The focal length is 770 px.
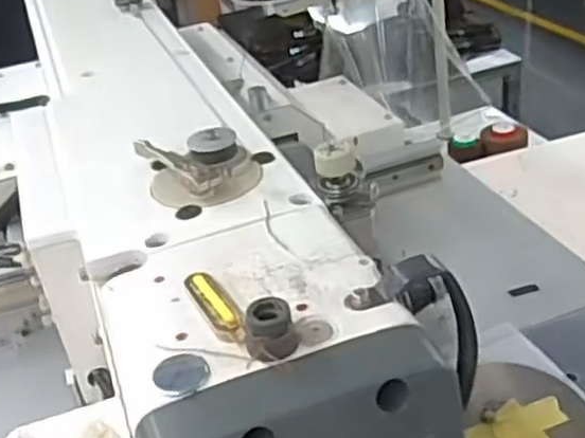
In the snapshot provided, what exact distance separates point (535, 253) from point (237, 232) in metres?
0.466

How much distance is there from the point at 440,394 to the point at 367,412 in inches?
1.07

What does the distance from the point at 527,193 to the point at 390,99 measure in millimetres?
327

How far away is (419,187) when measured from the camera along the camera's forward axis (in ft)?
2.636

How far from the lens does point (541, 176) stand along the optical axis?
88.1 centimetres

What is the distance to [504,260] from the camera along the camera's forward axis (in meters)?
0.729

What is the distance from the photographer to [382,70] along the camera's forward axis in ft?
3.633

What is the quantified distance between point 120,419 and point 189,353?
0.033m

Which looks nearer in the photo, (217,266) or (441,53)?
(217,266)

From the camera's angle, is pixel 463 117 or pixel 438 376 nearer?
pixel 438 376

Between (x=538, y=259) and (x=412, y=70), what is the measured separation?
0.465 m

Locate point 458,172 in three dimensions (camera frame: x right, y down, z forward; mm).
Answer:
(180, -50, 846)

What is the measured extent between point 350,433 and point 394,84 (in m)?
0.910

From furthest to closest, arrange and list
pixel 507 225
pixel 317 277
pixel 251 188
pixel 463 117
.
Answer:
pixel 463 117, pixel 507 225, pixel 251 188, pixel 317 277

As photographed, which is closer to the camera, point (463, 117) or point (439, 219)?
point (439, 219)

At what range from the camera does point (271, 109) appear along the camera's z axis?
833 mm

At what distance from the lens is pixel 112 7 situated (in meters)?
0.655

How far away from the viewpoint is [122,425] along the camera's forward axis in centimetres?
26.7

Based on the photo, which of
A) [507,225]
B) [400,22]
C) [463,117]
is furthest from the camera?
[463,117]

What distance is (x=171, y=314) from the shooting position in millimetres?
300

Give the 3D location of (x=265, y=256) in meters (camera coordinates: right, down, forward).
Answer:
(-0.011, 0.016, 0.324)

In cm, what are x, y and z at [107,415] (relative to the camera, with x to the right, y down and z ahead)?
(-6.5, 6.9, 27.3)

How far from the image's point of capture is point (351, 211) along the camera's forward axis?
0.403m
